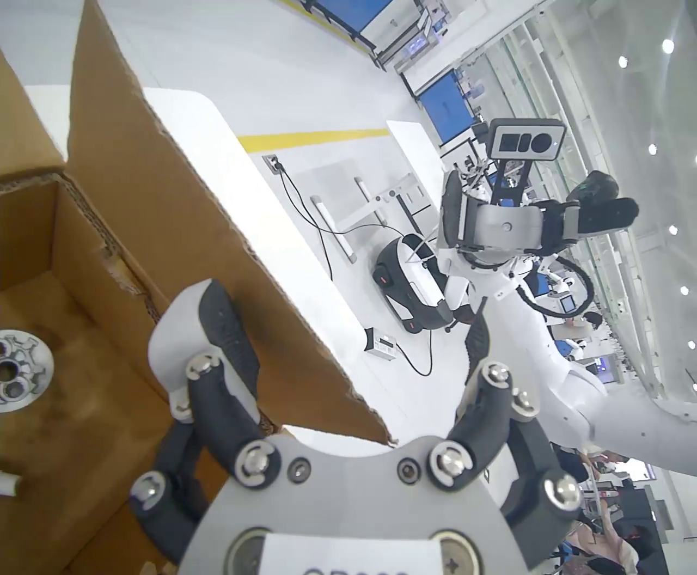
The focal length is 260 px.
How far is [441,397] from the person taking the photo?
203.1cm

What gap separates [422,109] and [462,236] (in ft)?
23.165

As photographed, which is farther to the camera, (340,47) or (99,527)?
(340,47)

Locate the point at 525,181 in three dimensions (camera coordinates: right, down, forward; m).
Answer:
(0.190, -0.119, 0.284)

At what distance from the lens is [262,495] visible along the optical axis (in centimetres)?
5.5

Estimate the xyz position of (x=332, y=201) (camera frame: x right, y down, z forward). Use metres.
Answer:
(-0.163, -0.620, 1.859)

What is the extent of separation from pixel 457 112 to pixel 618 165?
3.302 m

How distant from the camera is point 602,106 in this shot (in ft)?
13.875

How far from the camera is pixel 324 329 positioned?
0.512 metres

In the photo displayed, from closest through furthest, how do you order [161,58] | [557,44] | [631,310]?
1. [161,58]
2. [557,44]
3. [631,310]

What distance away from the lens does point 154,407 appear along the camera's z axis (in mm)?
263

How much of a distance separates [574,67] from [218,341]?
6898 mm

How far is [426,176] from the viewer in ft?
4.598

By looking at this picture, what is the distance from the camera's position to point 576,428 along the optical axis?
0.374 meters

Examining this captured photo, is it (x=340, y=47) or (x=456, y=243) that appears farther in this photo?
(x=340, y=47)

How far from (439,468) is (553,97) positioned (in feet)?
22.823

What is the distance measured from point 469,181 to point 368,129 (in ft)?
6.887

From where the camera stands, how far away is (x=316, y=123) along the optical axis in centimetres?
212.0

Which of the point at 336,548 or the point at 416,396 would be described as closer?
the point at 336,548

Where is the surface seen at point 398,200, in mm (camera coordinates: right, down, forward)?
(472, -962, 2852)

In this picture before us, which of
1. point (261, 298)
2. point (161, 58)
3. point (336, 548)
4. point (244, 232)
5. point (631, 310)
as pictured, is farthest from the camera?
point (631, 310)

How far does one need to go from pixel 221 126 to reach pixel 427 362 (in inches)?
79.01

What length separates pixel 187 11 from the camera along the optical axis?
1383mm
